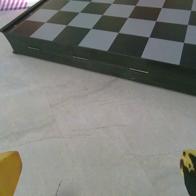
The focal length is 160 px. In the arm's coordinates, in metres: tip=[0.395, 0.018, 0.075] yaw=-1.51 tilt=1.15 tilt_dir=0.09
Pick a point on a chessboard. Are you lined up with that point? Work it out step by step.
Chessboard: at (132, 36)
Where the gripper would land if it went straight down: (105, 183)
Offset right in the picture ≈ 0.042 m
Offset up in the picture ≈ 0.157 m
Picture right, in the arm's axes = (cos(yaw), sin(yaw)) = (cos(-1.51), sin(-1.51)) = (0.061, -0.998)
Picture up, in the arm's axes = (-sin(yaw), cos(yaw)) = (0.998, 0.061)
Move = offset right · picture right + offset up · picture up = 0.042 · (0.061, -0.998) + 0.157 · (0.998, 0.061) = (0.159, -0.032) m
Goal = tip + move = (0.395, 0.018) + (0.159, -0.032) = (0.554, -0.014) m
Distance to move = √(0.159² + (-0.032)²) = 0.162 m
Lined up (within 0.02 m)? 0.162 ≥ 0.02, so no
